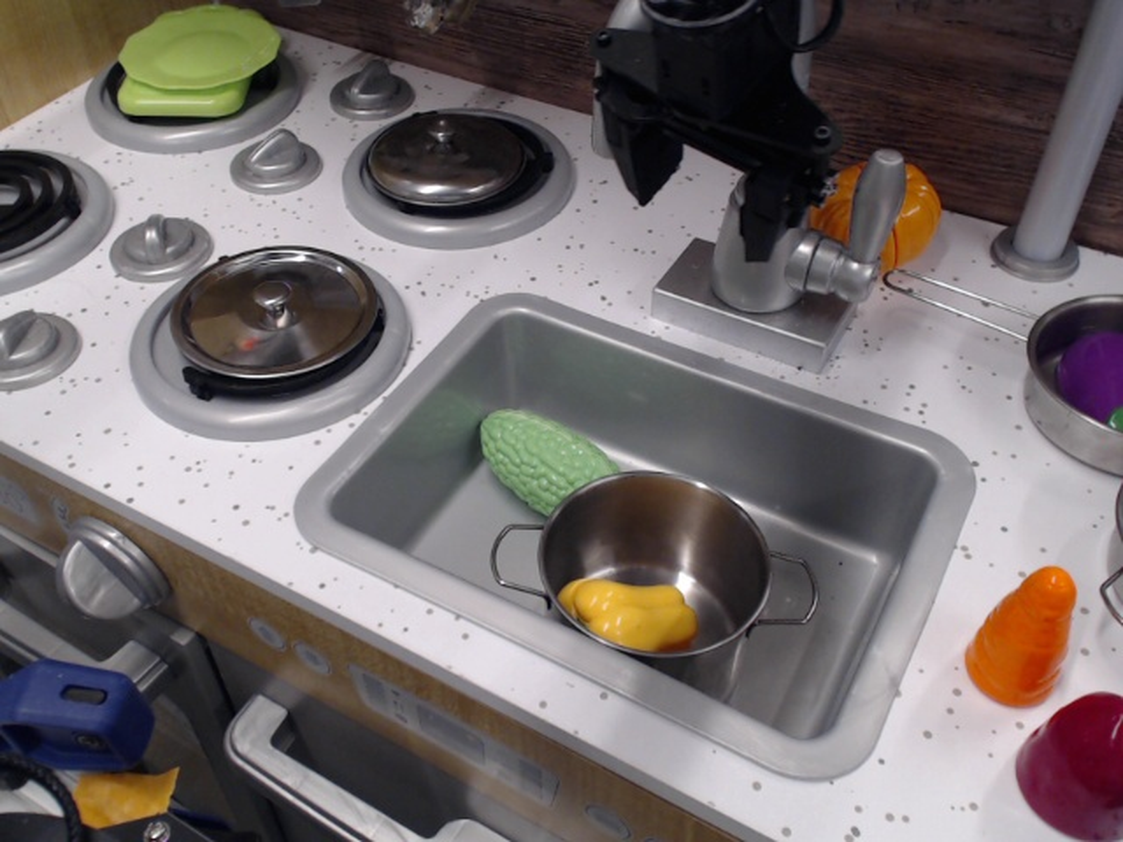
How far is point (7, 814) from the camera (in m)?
0.27
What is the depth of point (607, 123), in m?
0.40
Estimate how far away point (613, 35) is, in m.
0.38
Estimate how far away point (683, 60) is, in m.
0.34
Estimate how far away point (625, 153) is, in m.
0.40
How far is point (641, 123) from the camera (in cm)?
38.9
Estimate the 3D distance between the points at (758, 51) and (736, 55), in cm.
1.5
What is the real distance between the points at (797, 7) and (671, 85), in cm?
4.8
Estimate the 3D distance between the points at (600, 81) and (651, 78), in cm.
3.4
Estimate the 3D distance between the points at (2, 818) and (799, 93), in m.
0.32
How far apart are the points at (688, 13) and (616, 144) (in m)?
0.09
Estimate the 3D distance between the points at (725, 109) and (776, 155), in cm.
2.3
